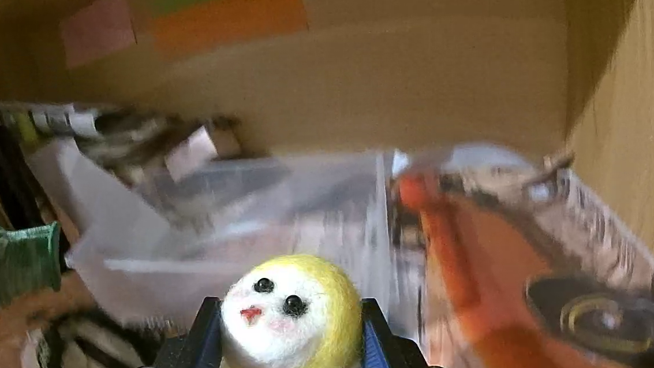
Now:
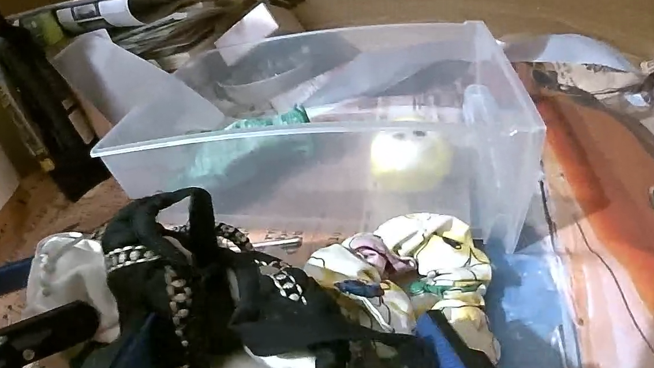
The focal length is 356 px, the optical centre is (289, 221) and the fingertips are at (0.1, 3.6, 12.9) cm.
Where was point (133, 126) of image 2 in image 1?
[97, 237]
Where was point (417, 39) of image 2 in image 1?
[332, 165]
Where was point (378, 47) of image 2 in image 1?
[298, 172]
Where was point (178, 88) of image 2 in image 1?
[133, 202]
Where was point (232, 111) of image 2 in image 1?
[177, 222]
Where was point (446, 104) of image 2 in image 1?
[353, 220]
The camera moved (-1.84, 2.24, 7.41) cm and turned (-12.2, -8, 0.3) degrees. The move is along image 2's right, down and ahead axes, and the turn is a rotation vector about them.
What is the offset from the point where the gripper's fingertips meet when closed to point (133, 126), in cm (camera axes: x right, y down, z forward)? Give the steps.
Match in image 1: (97, 237)
Lens distortion: too large to triangulate
Depth ~ 24.0 cm
Right of the camera ~ -11.6 cm
Down from the camera ~ -7.0 cm
Offset = (right, down, depth) - fingertips = (-11.6, -7.0, 24.0) - (0.1, 3.6, 12.9) = (-11.7, -10.6, 11.1) cm
Between the fingers? no
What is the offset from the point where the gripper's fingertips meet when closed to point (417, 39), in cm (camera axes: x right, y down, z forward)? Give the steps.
Match in image 1: (332, 165)
Lens distortion: too large to triangulate
Depth ~ 24.2 cm
Right of the camera ~ 10.1 cm
Down from the camera ~ -14.3 cm
Offset = (right, down, depth) - fingertips = (10.1, -14.3, 24.2) - (0.1, 3.6, 12.9) = (10.0, -17.9, 11.3) cm
Between the fingers? no
